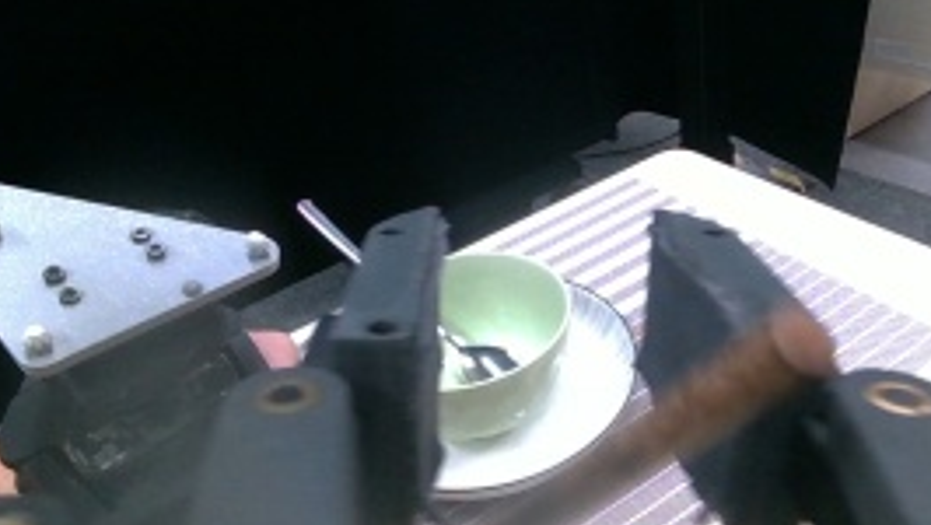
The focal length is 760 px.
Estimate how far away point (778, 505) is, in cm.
7.8
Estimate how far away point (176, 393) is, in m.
0.215
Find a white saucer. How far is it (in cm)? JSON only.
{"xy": [509, 463], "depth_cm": 41.4}
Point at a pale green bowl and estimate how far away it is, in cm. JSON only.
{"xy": [502, 295], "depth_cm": 46.7}
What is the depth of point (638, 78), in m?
1.807
